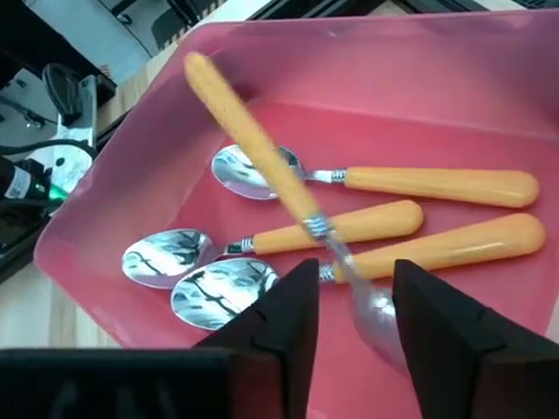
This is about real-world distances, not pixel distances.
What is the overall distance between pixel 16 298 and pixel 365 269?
1.031 feet

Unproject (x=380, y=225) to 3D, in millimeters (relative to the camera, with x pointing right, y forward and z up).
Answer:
(52, 190, -8)

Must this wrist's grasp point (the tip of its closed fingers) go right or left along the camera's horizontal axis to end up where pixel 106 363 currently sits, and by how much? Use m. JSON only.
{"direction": "left", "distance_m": 0.039}

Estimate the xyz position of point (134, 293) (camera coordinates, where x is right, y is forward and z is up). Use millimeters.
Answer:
(-89, 244, -52)

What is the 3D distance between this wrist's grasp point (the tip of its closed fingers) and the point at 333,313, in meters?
0.092

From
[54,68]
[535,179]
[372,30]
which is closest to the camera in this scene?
[535,179]

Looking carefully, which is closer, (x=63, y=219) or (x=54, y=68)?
(x=63, y=219)

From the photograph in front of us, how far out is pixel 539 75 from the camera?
15.5cm

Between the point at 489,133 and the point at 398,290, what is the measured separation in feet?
0.458

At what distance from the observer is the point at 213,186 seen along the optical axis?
0.916 ft

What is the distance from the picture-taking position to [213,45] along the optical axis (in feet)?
0.863

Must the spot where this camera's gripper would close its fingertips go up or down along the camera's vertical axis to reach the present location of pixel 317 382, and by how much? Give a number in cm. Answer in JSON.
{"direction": "down", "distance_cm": 6.5}

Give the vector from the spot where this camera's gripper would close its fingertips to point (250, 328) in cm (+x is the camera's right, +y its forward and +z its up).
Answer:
(-2.8, -4.1, -0.2)

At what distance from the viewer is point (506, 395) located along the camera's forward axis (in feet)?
0.159

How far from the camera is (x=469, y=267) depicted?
0.166m

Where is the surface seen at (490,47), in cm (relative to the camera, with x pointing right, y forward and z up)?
(9.6, 16.2, 7.4)

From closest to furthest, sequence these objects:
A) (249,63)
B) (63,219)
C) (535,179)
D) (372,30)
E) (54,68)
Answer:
(535,179) → (372,30) → (63,219) → (249,63) → (54,68)

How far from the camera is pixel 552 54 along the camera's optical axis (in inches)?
5.69

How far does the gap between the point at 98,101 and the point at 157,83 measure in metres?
0.209

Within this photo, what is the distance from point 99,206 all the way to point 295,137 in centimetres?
13.2

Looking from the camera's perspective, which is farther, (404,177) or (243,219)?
(243,219)

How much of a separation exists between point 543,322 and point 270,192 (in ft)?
0.510

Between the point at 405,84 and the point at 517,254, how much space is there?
112 mm

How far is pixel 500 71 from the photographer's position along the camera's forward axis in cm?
16.8

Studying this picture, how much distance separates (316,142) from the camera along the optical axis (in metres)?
0.252

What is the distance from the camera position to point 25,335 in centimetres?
31.4

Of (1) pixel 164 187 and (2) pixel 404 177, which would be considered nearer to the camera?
(2) pixel 404 177
